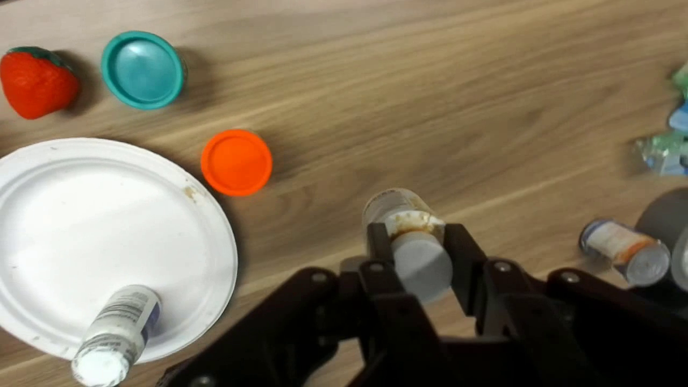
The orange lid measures 51 millimetres across.
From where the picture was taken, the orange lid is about 294 millimetres away.
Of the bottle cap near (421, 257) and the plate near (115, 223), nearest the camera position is the bottle cap.
